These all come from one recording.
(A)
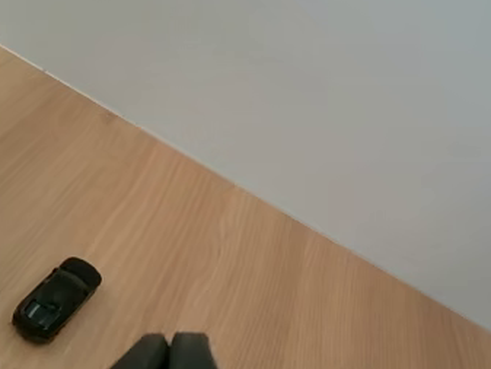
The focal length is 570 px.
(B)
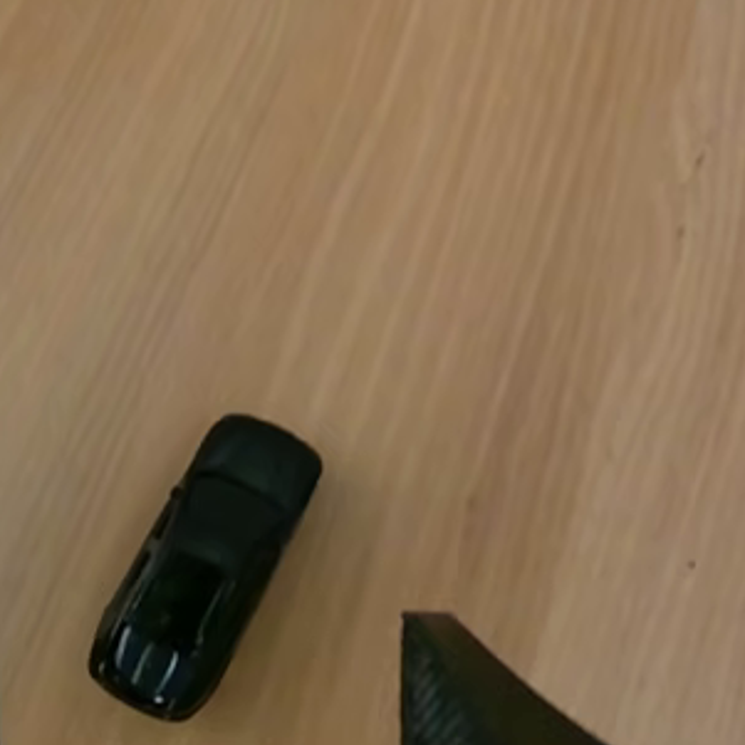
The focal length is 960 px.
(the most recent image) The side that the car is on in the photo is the left.
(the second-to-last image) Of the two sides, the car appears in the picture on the left.
